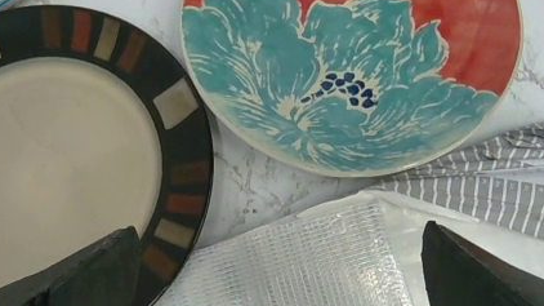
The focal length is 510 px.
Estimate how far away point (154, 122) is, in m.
0.316
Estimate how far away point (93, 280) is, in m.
0.113
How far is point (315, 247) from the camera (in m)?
0.293
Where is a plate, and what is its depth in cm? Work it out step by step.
Pixel: (351, 26)
Edge pixels: (182, 25), (520, 25)
Size in pixels = 520 - 182 = 338 px
Physical size ≈ 21.3 cm
Distance = focal length · physical size / size in pixels = 510 · 21.3 / 338 = 32.1 cm
